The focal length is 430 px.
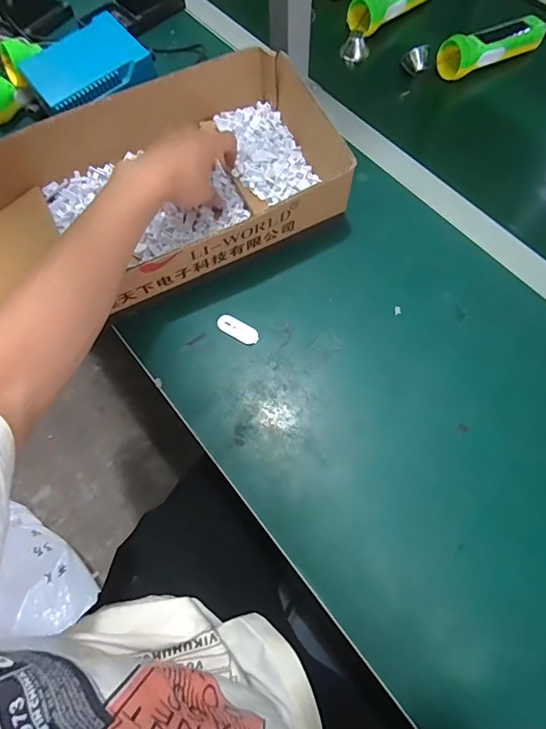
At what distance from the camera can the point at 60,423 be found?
3.995 ft

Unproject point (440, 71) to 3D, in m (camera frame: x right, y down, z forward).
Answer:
(0.245, -0.429, 0.625)

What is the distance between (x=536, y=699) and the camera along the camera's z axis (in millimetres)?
345

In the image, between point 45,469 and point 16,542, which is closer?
point 16,542

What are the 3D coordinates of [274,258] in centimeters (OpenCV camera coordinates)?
(0.1, -12.6, 50.8)

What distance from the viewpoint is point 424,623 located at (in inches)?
14.87

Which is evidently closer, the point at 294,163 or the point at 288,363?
the point at 288,363

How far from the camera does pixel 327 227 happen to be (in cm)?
52.4

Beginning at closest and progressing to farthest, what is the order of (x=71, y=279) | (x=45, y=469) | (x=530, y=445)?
(x=71, y=279)
(x=530, y=445)
(x=45, y=469)

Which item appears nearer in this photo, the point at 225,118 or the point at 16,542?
the point at 225,118

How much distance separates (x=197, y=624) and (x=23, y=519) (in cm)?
85.4

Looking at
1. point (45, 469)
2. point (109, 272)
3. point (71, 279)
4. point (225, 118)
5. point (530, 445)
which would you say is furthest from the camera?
point (45, 469)

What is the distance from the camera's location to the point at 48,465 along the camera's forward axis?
3.783 ft

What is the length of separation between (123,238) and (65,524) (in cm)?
99.5

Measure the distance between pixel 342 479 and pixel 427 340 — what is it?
0.582 ft

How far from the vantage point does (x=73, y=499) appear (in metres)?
1.13

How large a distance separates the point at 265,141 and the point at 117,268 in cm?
27.7

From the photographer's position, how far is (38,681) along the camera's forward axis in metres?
0.21

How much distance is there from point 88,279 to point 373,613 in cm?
37.9

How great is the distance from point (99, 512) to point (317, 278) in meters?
0.94

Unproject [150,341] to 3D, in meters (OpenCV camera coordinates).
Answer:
(-0.136, -0.025, 0.472)

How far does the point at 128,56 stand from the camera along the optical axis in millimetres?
532

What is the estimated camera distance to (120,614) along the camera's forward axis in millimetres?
385
